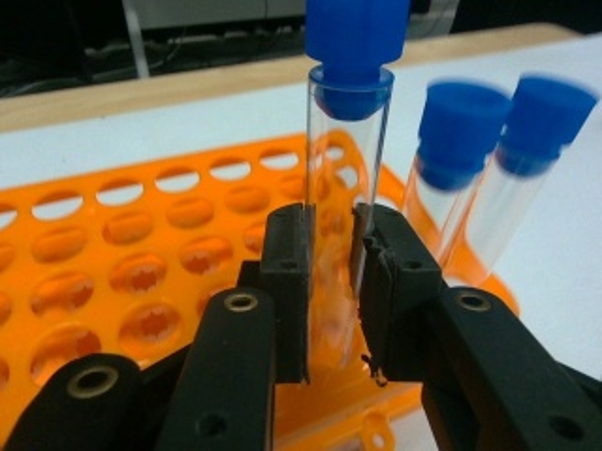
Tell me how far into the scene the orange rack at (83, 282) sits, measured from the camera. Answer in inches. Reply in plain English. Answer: About 5.1 in from the camera.
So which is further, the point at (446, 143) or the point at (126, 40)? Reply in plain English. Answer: The point at (126, 40) lies farther out.
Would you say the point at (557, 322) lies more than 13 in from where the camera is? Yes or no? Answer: no
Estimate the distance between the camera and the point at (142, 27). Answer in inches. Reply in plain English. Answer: Somewhere near 57.5 in.
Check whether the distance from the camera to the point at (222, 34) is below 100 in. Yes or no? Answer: yes
